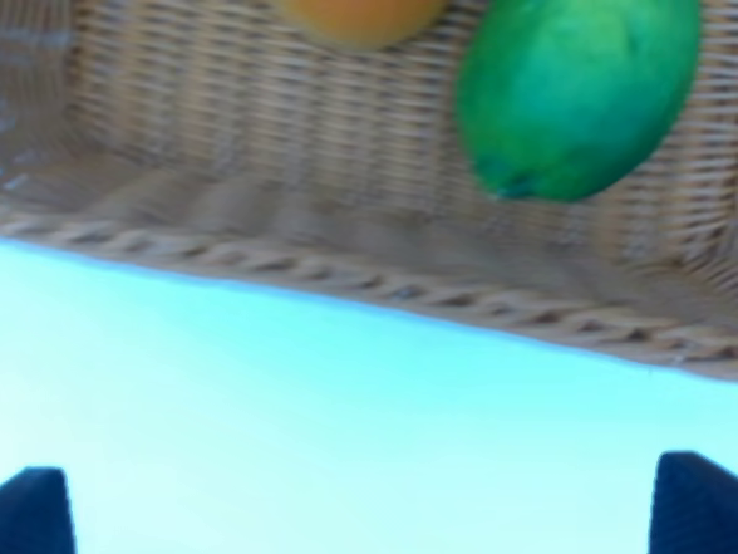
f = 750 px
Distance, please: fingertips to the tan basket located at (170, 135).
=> Approx. 182 mm
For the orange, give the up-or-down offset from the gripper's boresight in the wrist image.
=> Up: 65 mm
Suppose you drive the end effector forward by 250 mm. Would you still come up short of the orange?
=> No
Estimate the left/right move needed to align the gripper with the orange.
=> Left: 1 mm
